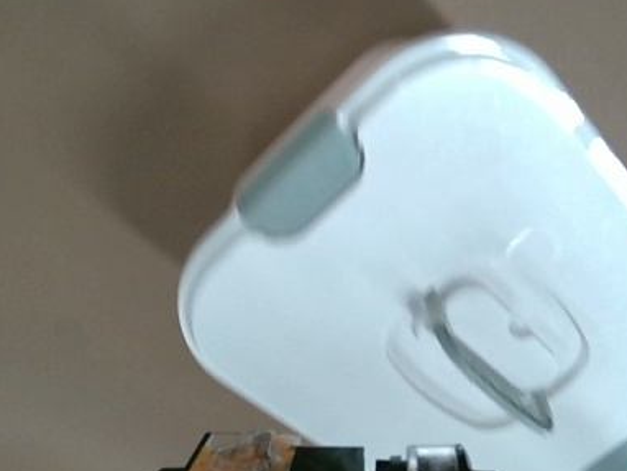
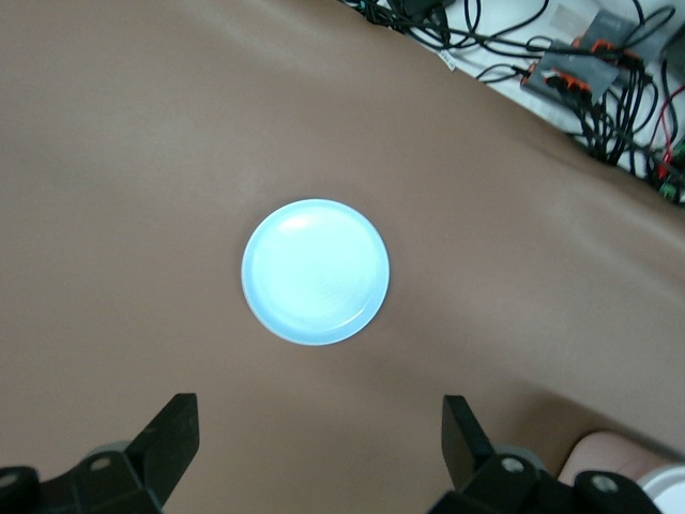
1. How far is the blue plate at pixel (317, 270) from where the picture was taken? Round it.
0.54 metres
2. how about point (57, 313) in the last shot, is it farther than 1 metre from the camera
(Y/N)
N
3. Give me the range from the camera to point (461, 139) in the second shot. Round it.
0.54 metres
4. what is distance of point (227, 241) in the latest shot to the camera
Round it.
0.54 metres
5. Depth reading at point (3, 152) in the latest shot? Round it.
0.51 metres
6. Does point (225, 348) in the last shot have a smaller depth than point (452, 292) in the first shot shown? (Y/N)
N
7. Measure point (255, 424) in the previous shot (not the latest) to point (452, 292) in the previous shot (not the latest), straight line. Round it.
0.29 metres
